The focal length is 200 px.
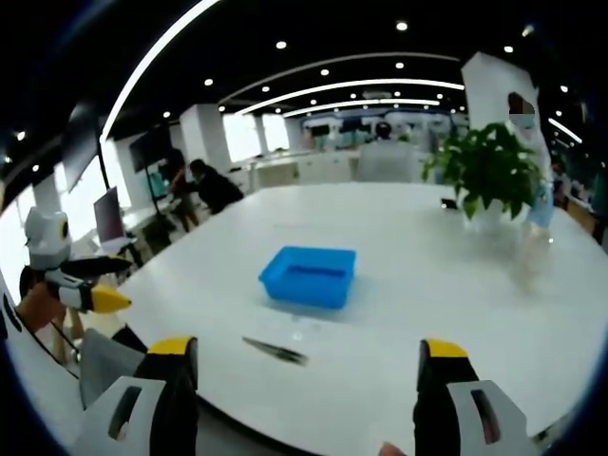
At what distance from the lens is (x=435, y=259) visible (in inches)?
16.06

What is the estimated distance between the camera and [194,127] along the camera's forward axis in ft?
10.582

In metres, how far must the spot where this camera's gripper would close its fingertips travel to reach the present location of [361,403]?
0.170

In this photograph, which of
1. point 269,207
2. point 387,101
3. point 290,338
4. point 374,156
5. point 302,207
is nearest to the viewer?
point 290,338

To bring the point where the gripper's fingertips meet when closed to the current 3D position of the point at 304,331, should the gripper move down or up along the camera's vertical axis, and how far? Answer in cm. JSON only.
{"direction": "down", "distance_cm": 8.7}

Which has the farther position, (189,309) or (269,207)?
(269,207)

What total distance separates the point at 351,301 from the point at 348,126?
5670 mm

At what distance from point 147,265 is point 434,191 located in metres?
1.335

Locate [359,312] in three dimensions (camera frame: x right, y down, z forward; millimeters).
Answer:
(93, 122, 331)

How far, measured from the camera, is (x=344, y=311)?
1.113 feet

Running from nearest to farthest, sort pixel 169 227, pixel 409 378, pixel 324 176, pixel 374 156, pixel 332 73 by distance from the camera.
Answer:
pixel 409 378, pixel 374 156, pixel 169 227, pixel 324 176, pixel 332 73

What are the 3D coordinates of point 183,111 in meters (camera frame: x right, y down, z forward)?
(-2.648, -2.826, 3.056)

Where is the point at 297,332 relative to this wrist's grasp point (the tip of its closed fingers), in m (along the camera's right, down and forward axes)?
(-0.019, 0.089, 0.188)

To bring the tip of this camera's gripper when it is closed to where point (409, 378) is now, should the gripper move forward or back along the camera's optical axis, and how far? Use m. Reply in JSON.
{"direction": "forward", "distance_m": 0.076}

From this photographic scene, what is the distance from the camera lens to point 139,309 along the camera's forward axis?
0.400 meters

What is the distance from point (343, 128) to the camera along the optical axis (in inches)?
192.33

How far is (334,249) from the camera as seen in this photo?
1.374 feet

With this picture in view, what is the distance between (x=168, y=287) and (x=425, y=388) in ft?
2.038

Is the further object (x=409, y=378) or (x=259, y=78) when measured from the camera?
(x=259, y=78)

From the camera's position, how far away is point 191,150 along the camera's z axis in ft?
11.606

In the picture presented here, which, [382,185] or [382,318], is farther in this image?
[382,185]

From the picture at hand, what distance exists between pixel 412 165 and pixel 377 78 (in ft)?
11.760

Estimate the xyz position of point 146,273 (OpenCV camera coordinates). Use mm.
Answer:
(-601, 115, 577)

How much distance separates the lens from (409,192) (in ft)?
2.790

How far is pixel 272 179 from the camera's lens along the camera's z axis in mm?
3732

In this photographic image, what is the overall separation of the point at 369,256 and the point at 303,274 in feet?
0.540

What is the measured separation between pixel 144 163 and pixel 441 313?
2226mm
